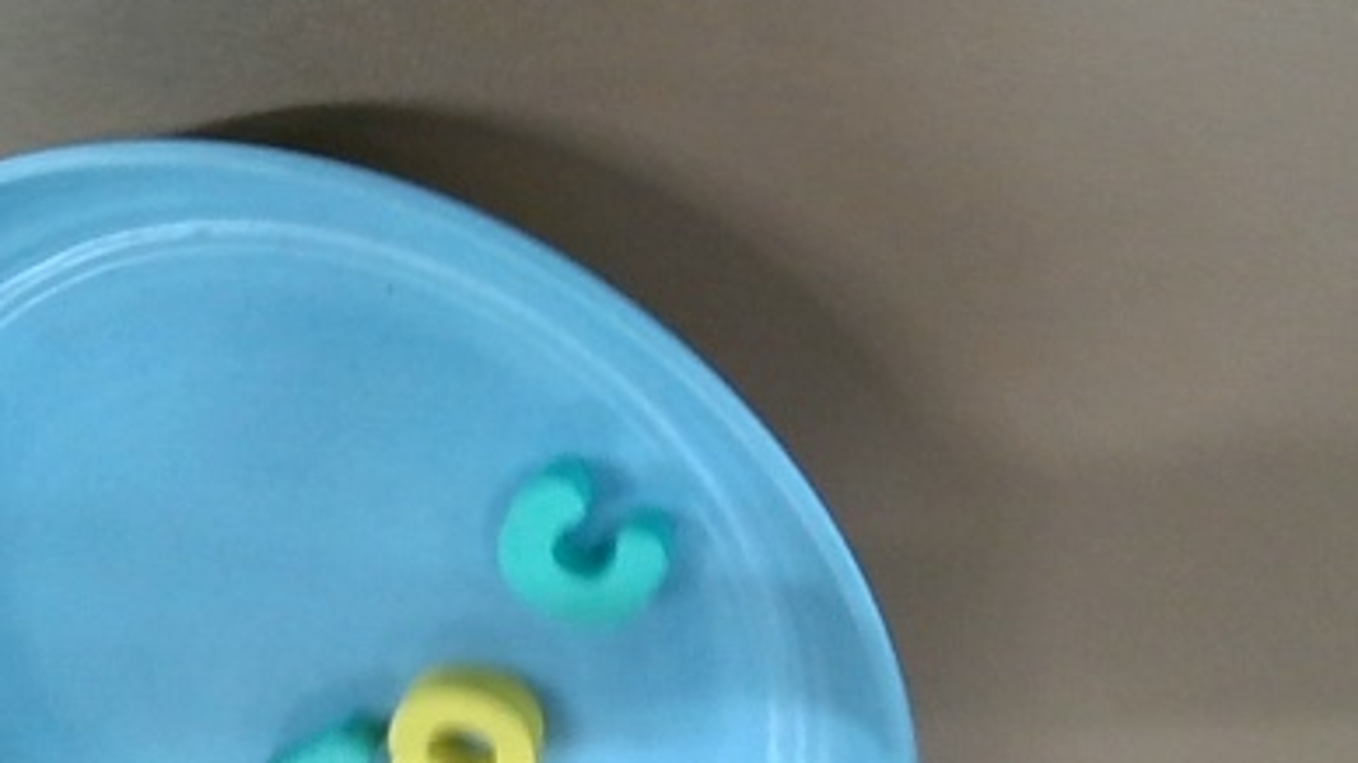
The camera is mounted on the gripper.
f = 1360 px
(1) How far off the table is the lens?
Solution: 17.9 centimeters
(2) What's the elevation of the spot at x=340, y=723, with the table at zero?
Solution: 0.0 centimeters
